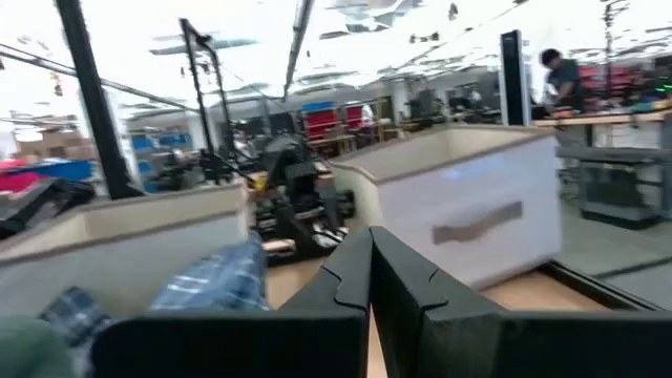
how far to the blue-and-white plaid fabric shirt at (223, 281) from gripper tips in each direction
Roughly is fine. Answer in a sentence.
Using the gripper's own axes, the move from the fingertips to the blue-and-white plaid fabric shirt at (223, 281) is 12 centimetres to the left, 14 centimetres down and 17 centimetres forward.
